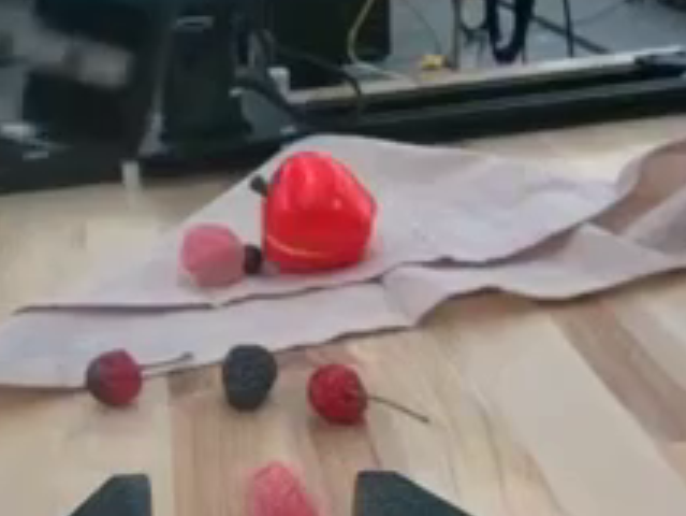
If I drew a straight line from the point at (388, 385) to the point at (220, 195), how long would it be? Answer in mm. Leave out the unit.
267
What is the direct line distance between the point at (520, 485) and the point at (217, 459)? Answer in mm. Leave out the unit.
112
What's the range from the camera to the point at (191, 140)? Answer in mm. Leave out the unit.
721
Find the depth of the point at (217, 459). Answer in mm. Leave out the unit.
400
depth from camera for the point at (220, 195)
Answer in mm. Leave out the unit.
679
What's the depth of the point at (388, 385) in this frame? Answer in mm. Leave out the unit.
449
